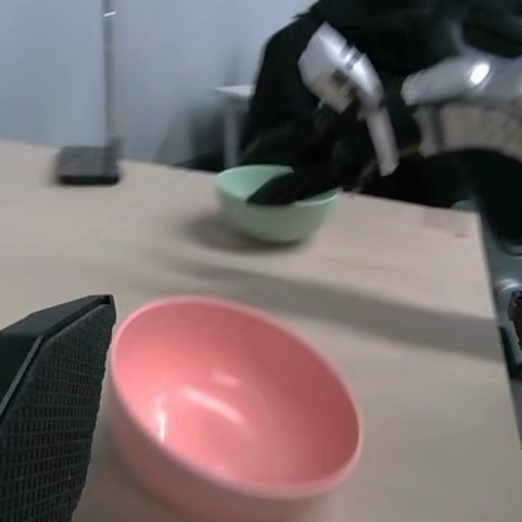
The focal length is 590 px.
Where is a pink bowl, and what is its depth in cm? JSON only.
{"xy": [237, 424], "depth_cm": 34.2}
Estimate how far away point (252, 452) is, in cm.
32.1
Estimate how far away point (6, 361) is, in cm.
7.2
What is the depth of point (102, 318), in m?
0.10
